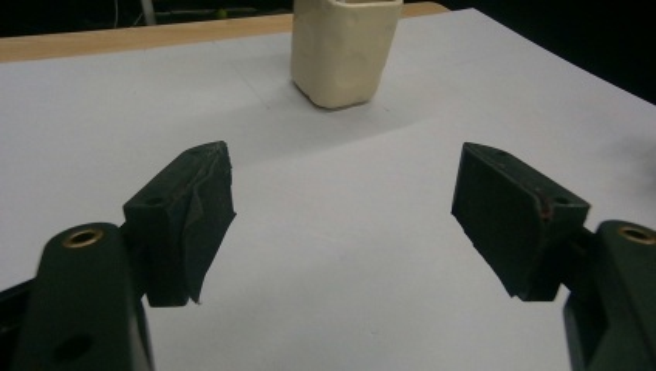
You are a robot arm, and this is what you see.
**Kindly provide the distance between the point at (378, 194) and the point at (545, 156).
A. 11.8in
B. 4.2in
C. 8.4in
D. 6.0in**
C. 8.4in

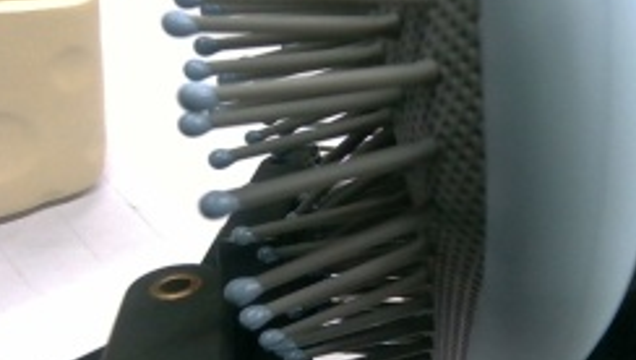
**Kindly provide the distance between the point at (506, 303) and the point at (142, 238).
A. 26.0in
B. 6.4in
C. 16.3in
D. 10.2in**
D. 10.2in

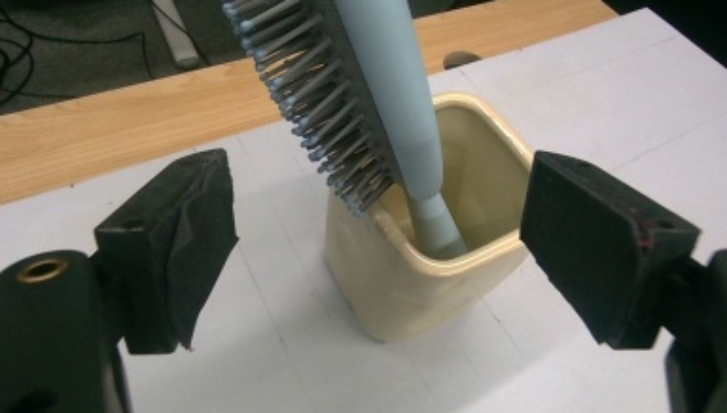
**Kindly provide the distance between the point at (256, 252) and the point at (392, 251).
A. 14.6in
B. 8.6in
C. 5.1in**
C. 5.1in

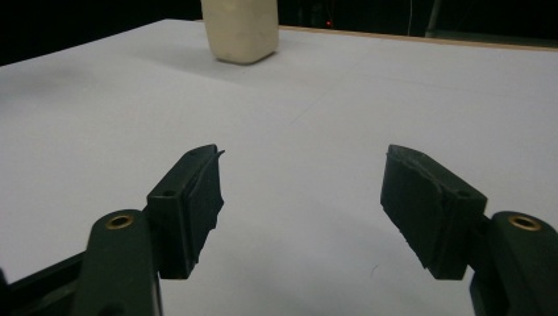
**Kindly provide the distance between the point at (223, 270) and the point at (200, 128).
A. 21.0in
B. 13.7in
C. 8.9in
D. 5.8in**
D. 5.8in

